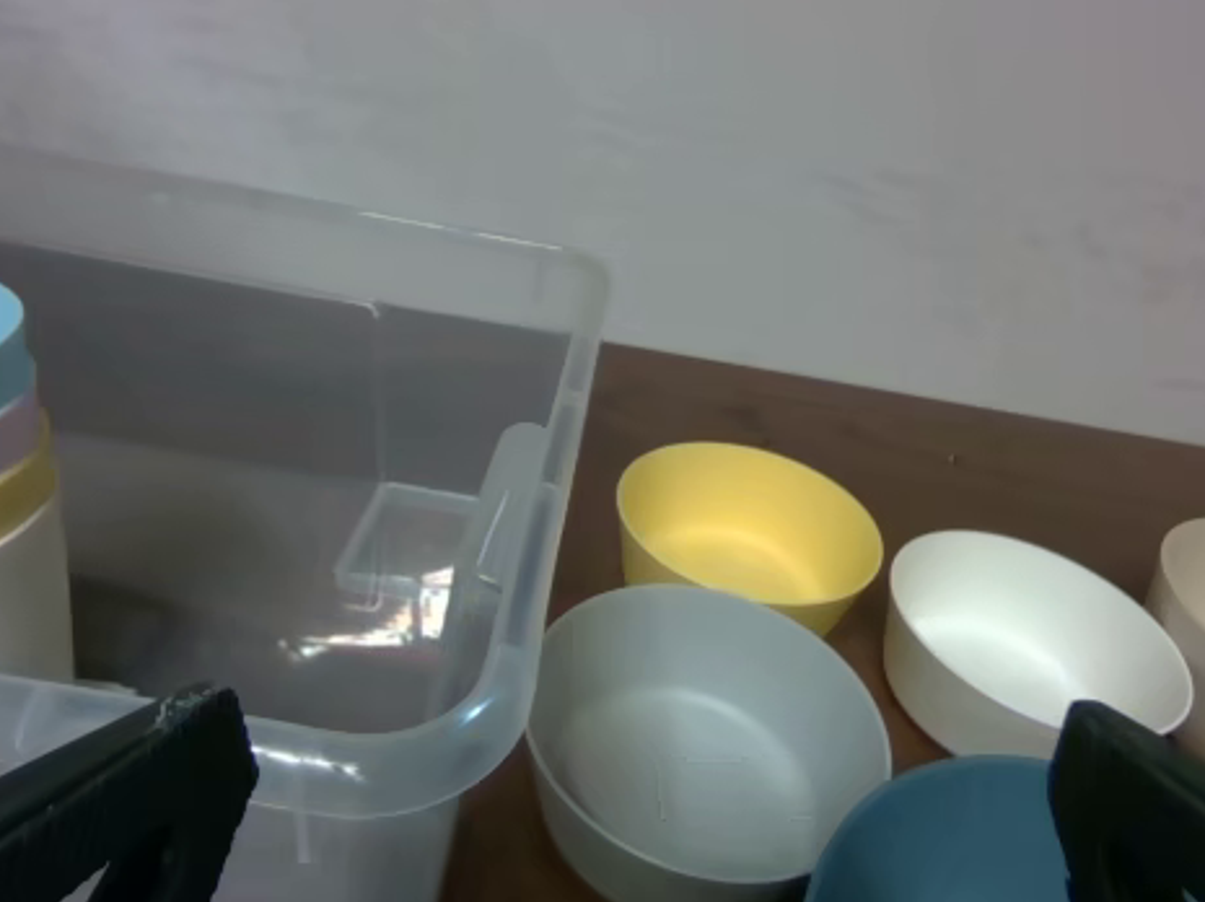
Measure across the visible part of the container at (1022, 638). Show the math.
Physical span ≈ 11.6 cm
Opposite edges: (884, 639), (1174, 650)
Span in pixels = sqrt((1174 - 884)^2 + (650 - 639)^2) = 290 px
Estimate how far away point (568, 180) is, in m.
0.538
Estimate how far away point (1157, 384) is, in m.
0.607
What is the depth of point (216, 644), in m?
0.304
